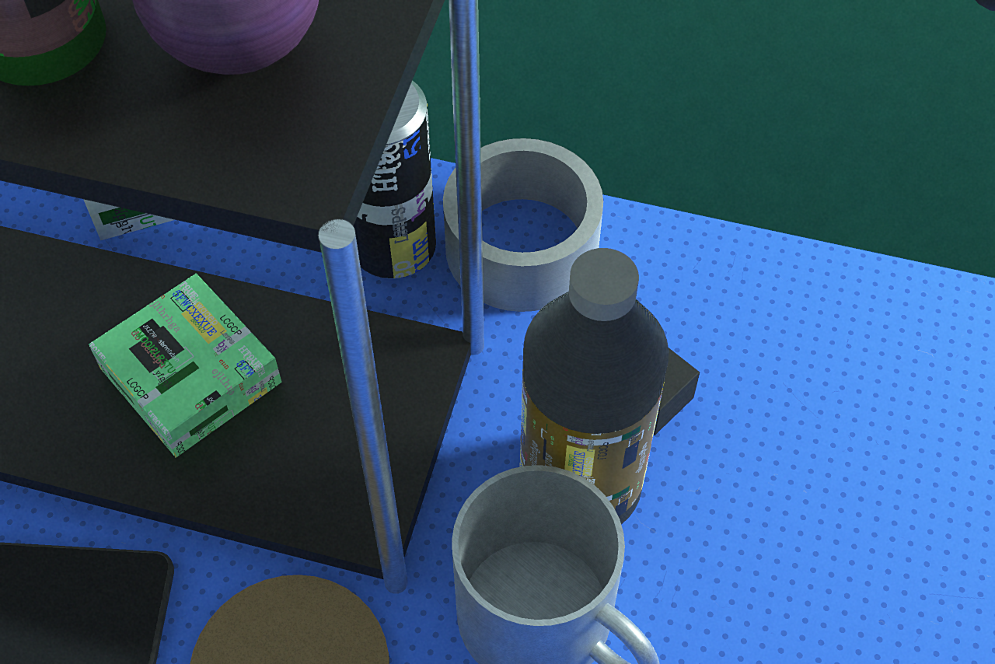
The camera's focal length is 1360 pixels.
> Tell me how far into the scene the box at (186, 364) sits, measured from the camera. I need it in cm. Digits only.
75.4
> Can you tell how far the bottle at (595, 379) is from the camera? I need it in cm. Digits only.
61.6
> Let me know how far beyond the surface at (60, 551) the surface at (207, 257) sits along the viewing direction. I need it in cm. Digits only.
11.3
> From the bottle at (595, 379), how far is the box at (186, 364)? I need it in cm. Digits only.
25.7
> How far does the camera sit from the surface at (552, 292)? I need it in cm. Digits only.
81.0
